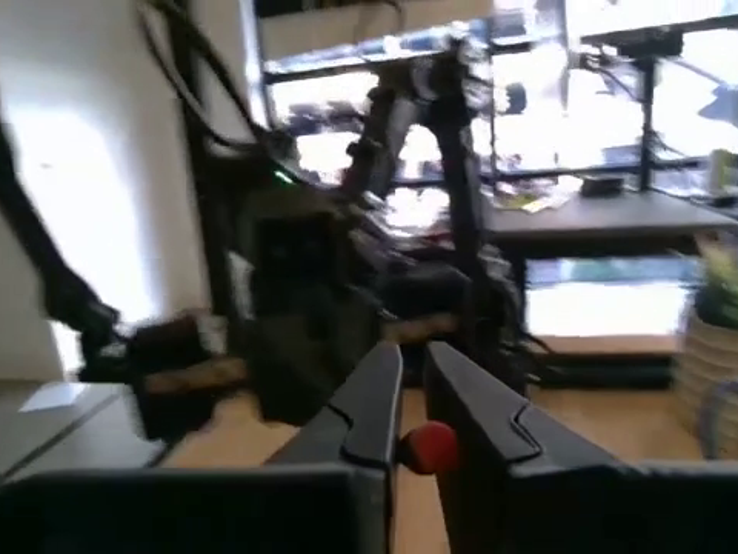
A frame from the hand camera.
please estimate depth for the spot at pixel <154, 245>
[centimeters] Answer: The camera is 332.3 centimeters from the spot at pixel <154, 245>.
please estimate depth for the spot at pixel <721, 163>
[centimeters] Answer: It's roughly 235.6 centimeters from the lens.
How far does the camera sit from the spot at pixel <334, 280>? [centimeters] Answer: Around 24.7 centimeters.
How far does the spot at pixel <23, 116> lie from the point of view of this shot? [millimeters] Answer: Close to 2488 millimeters.
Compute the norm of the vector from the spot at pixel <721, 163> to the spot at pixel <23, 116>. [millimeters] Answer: Estimated: 3422 millimeters.
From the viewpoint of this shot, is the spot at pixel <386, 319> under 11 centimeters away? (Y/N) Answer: N
